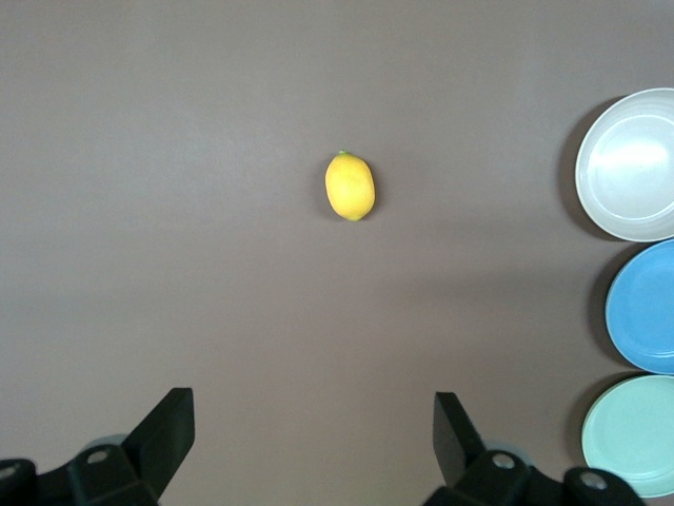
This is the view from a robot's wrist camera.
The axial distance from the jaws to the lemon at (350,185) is 36.7 centimetres.
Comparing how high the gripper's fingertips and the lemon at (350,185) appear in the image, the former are lower.
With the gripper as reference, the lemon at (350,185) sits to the right.
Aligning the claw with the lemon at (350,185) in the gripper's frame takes 2.2 centimetres to the right and 12.2 centimetres up.
